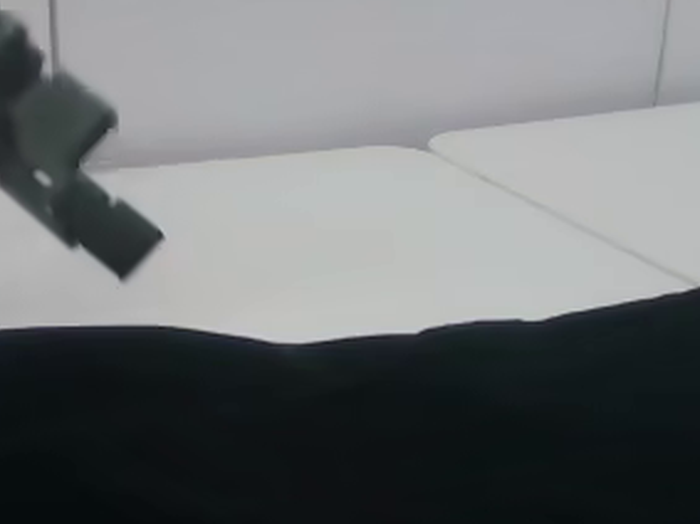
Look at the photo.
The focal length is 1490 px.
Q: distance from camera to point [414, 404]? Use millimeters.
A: Measured from the camera, point [414, 404] is 528 millimetres away.
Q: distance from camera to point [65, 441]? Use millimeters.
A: Measured from the camera, point [65, 441] is 480 millimetres away.
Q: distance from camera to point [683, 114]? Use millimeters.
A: Measured from the camera, point [683, 114] is 953 millimetres away.
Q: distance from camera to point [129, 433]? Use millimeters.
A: Measured from the camera, point [129, 433] is 492 millimetres away.
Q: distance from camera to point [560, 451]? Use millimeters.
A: Measured from the camera, point [560, 451] is 504 millimetres away.
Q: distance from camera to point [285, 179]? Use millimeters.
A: Measured from the camera, point [285, 179] is 802 millimetres away.
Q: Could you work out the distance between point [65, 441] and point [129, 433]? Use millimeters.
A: The Euclidean distance from point [65, 441] to point [129, 433] measures 23 millimetres.
